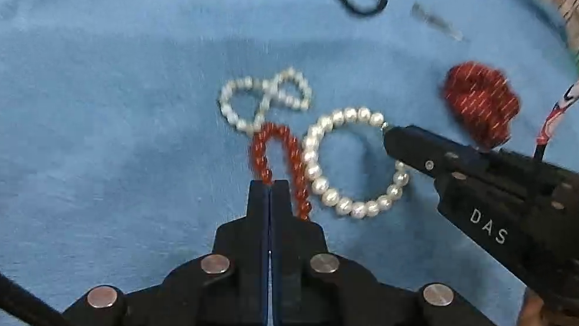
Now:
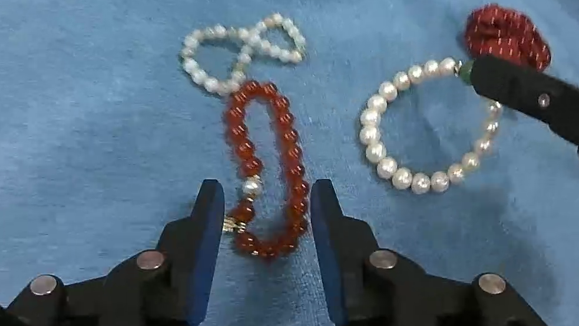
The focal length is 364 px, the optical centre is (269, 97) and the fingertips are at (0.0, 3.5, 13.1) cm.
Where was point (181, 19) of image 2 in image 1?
[217, 71]
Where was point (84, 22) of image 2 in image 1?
[138, 66]
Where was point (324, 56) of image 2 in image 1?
[326, 106]
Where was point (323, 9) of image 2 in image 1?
[327, 65]
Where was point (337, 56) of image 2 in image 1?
[337, 105]
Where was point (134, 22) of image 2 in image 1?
[180, 70]
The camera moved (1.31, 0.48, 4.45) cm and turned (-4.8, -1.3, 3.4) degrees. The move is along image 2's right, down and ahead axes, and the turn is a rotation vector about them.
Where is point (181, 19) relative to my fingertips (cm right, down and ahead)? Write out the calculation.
Match in image 1: (217, 71)
Lens distortion: small
Corrected for the turn = (217, 71) rotated by (4.8, 1.3, -3.4) degrees = (223, 43)
Parallax in x = 223 − 181 = 42 px
Pixels from centre = 223 − 269 = -46 px
Depth = (focal length × move right − pixels from centre × move ahead) ÷ parallax = (364 × 1.31 − (-46) × 4.45) ÷ 42 = (476.84 − (-204.7)) ÷ 42 = 681.54 ÷ 42 = 16.2 cm
Right of the camera ≈ -4.1 cm
Down from the camera ≈ -3.6 cm
From the fingertips = (right, down, depth) − fingertips = (-4.1, -3.6, 16.2) − (0.0, 3.5, 13.1) = (-4.1, -7.1, 3.1) cm
Would closing now pinch that exact spot? no
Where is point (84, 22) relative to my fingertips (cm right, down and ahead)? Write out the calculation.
Match in image 1: (138, 66)
Lens distortion: too large to triangulate
Depth by eye ≈ 14.2 cm
Right of the camera ≈ -8.1 cm
Down from the camera ≈ -3.3 cm
From the fingertips = (right, down, depth) − fingertips = (-8.1, -3.3, 14.2) − (0.0, 3.5, 13.1) = (-8.1, -6.8, 1.1) cm
Would closing now pinch that exact spot? no
